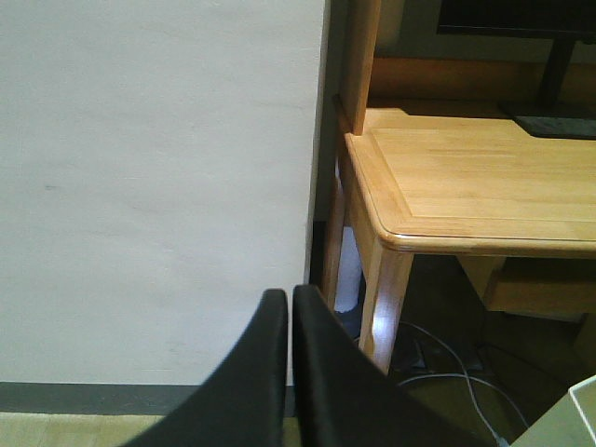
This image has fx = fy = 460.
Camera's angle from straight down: 57 degrees
